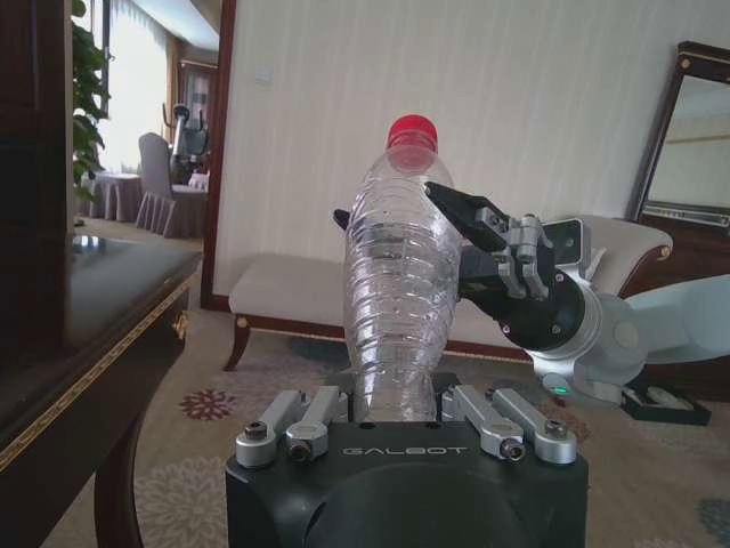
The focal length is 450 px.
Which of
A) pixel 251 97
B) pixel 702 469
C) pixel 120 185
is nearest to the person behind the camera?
pixel 702 469

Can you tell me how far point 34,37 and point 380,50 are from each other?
1592mm

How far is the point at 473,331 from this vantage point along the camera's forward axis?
7.038 ft

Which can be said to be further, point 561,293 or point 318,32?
point 318,32

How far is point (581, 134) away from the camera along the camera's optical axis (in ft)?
8.237

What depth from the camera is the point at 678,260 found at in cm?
227.6

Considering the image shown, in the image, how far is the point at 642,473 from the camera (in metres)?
1.746

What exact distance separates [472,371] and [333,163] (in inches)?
52.70

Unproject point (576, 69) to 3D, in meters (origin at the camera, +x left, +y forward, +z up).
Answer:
(-1.139, 2.415, 1.132)

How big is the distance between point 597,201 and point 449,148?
940 millimetres

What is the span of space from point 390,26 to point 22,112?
178.0cm

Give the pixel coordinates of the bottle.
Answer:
(397,299)

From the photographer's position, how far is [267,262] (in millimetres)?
2416

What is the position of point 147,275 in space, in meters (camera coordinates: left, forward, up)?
(0.273, 0.559, 0.003)

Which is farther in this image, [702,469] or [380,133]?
[380,133]

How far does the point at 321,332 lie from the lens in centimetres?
203.4

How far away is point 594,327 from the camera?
348 mm

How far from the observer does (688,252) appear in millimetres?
2280
